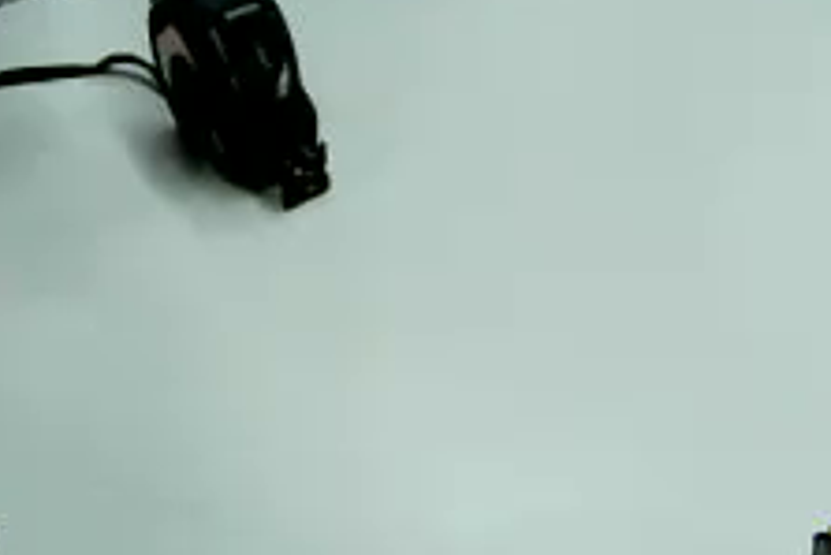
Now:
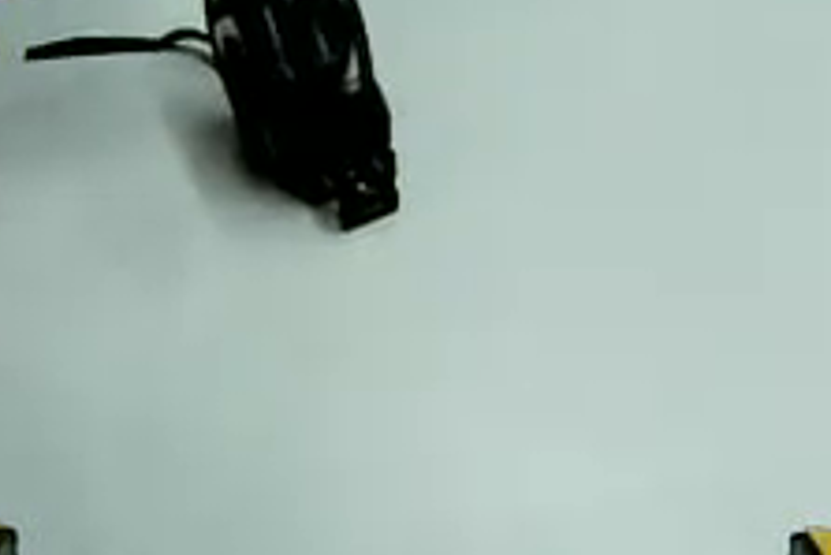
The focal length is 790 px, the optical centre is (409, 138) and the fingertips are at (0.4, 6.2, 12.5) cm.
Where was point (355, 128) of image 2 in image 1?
[292, 128]
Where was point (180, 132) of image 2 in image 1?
[125, 145]
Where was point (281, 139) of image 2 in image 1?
[226, 139]
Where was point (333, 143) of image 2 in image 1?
[273, 142]
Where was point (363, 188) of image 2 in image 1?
[299, 172]
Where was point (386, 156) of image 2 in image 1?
[315, 147]
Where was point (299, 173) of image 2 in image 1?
[243, 167]
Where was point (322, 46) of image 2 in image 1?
[262, 59]
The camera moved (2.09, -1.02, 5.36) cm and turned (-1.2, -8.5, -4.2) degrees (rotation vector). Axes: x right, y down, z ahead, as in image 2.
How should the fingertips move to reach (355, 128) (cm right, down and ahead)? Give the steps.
Match in image 1: (292, 128)
Lens distortion: small
Corrected for the turn = (292, 128) rotated by (1.2, 8.5, 4.2) degrees = (412, 107)
Parallax in x = 412 - 355 = 57 px
Pixels from centre = 412 - 409 = 3 px
Depth = (focal length * move right - pixels from centre * move ahead) / parallax = (790 * 2.09 - 3 * 5.36) / 57 = (1651.1 - 16.08) / 57 = 1635.02 / 57 = 28.7 cm
Right of the camera = (x - centre x) * depth / focal length = (355 - 409) * 28.7 / 790 = -2.0 cm
Down from the camera = (y - centre y) * depth / focal length = (128 - 138) * 28.7 / 790 = -0.4 cm
Offset = (right, down, depth) - fingertips = (-2.0, -0.4, 28.7) - (0.4, 6.2, 12.5) = (-2.4, -6.6, 16.2) cm
If I closed now, would that point be between the fingertips? no
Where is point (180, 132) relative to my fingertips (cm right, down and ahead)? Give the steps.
Match in image 1: (125, 145)
Lens distortion: too large to triangulate
Depth by eye ~ 35.0 cm
Right of the camera ~ -10.4 cm
Down from the camera ~ -0.3 cm
Offset = (right, down, depth) - fingertips = (-10.4, -0.3, 35.0) - (0.4, 6.2, 12.5) = (-10.8, -6.5, 22.5) cm
If I closed now, would that point be between the fingertips? no
